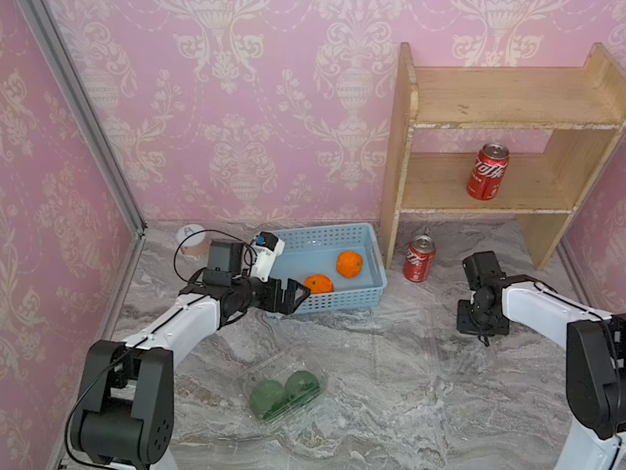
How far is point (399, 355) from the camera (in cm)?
97.6
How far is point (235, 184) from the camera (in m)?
1.166
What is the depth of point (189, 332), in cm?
59.1
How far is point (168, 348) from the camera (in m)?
0.529
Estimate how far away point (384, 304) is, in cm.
106.0
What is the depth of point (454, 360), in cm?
98.4
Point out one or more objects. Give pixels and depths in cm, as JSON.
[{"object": "wooden two-tier shelf", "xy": [546, 190], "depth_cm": 99.8}, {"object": "red cola can on shelf", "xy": [484, 184], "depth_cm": 95.0}]
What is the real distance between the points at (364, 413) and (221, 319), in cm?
38.3
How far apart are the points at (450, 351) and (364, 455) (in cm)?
30.2
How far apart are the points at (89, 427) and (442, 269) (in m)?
0.868
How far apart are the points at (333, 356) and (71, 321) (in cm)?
58.2
